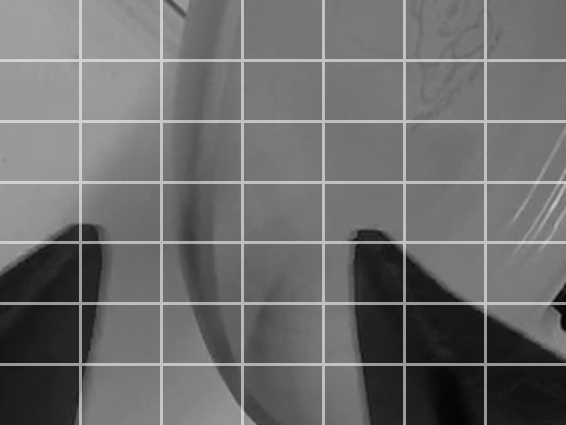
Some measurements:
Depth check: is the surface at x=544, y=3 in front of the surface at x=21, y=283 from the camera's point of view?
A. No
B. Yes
A.
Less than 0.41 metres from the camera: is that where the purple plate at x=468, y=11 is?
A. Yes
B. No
A.
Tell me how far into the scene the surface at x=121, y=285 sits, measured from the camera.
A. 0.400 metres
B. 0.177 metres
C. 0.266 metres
A.
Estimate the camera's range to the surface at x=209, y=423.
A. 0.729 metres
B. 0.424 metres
B.
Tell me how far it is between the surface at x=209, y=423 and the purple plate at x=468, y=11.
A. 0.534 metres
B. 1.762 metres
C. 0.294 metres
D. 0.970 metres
C.
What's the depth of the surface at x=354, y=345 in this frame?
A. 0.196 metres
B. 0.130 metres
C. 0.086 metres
A.
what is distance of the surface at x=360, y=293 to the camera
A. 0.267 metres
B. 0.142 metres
B.
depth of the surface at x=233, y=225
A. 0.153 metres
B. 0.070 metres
A.
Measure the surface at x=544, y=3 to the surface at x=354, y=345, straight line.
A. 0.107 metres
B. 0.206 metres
A.
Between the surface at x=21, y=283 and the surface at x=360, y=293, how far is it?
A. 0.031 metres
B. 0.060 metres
B.
